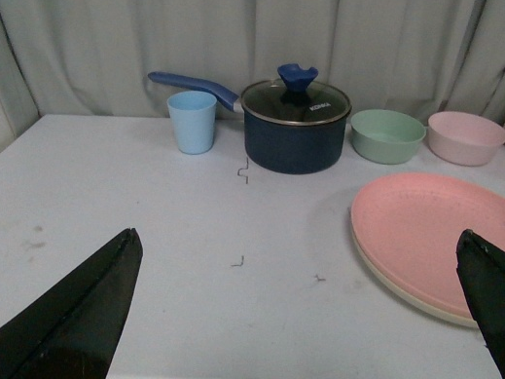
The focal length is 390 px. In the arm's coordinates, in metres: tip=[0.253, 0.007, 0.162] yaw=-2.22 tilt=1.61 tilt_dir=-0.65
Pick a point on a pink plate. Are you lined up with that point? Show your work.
Pink plate: at (450, 229)
Going straight down, the gripper lands: below the picture
Error right in the picture ≈ 0.238 m
Error up in the picture ≈ 0.296 m
Picture right, in the arm's axes = (cos(yaw), sin(yaw)) = (cos(-2.22), sin(-2.22)) = (-0.605, -0.797)
Picture up, in the arm's axes = (-sin(yaw), cos(yaw)) = (0.797, -0.605)
Move = error right · picture right + error up · picture up = 0.238 · (-0.605, -0.797) + 0.296 · (0.797, -0.605) = (0.092, -0.369) m
New position = tip + move = (0.253, 0.007) + (0.092, -0.369) = (0.345, -0.362) m
Length of the move = √(0.092² + (-0.369)²) = 0.380 m
Lined up (within 0.02 m)? 0.380 ≥ 0.02, so no
